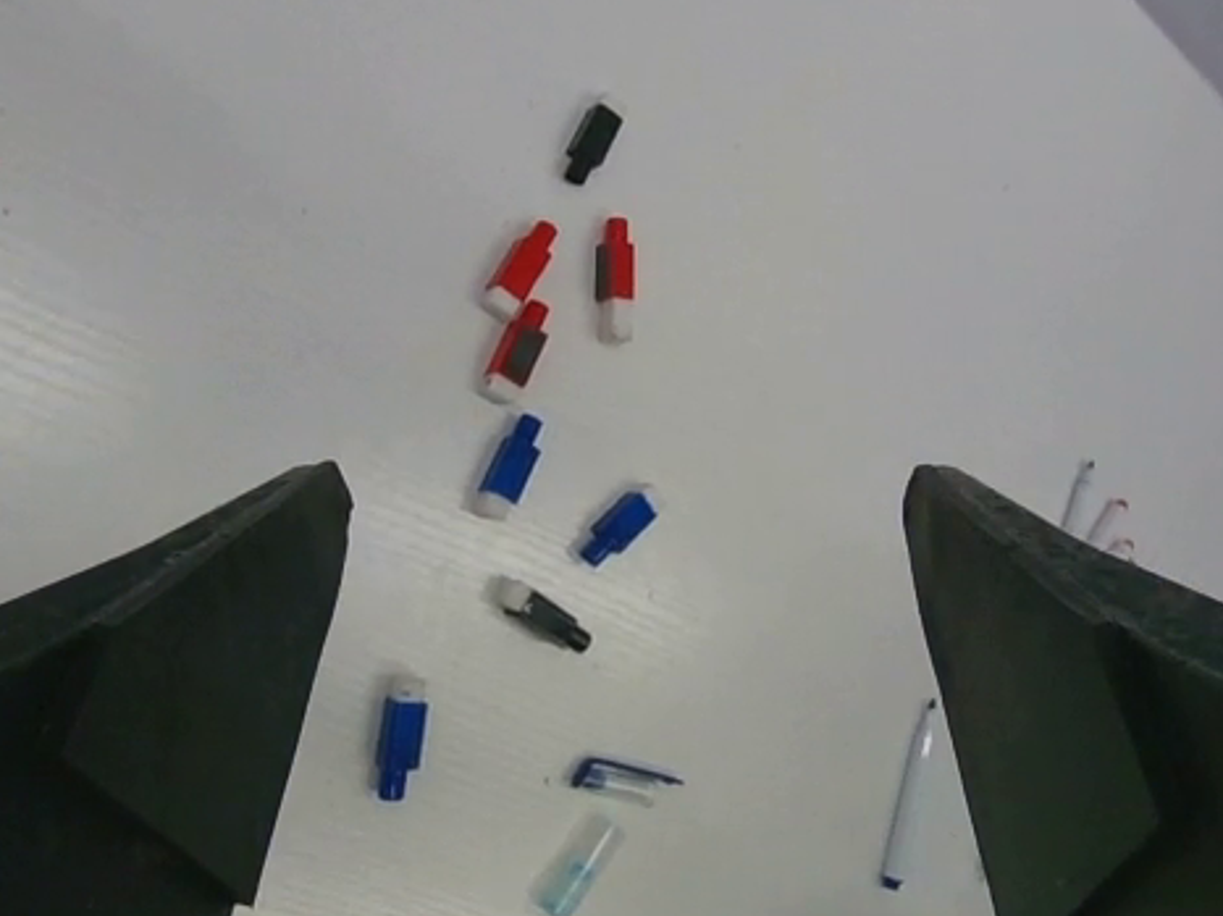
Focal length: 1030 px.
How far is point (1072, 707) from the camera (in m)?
0.093
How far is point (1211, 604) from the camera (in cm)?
9.3
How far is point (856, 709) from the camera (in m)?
0.472
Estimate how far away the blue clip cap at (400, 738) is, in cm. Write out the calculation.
Actual size: about 3.9 cm
Edges: (393, 798), (408, 678)
Size in the image = sqrt((408 - 393)^2 + (798 - 678)^2) = 121 px
Distance = focal length * actual size / size in the image = 1030 * 3.9 / 121 = 33.2 cm
